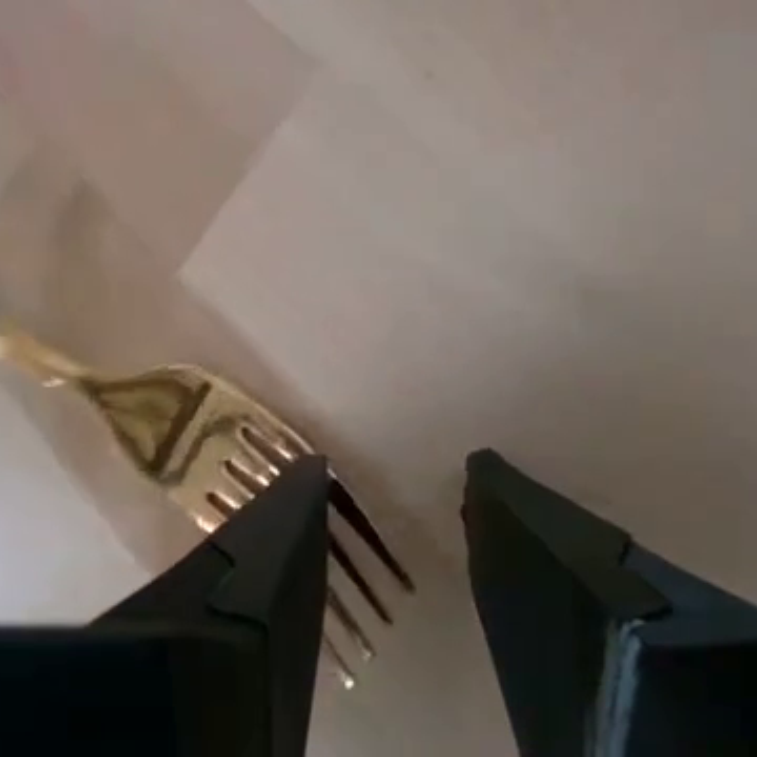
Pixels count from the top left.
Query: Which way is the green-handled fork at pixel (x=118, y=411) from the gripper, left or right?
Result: left
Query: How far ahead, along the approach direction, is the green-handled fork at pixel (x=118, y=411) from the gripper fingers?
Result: 2.8 cm
